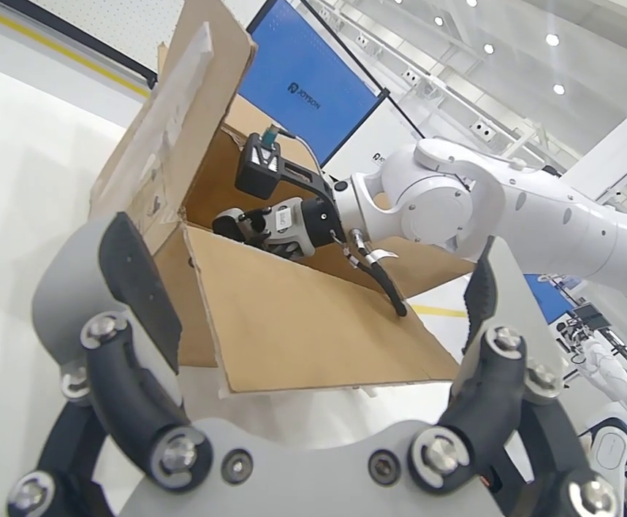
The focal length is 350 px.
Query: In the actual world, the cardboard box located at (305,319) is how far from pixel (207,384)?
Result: about 18.5 centimetres
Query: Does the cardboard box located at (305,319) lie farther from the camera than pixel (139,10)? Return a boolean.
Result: false
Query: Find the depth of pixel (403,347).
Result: about 30.5 centimetres
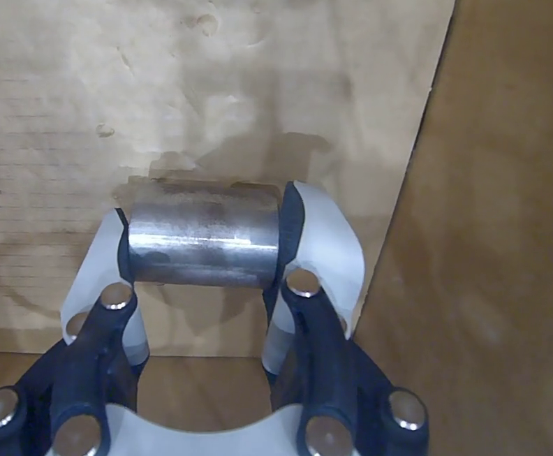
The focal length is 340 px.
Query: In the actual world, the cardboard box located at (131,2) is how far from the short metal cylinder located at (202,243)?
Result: about 8.3 centimetres
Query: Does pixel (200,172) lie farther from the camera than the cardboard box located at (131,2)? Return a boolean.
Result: true
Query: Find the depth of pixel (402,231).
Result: about 15.6 centimetres
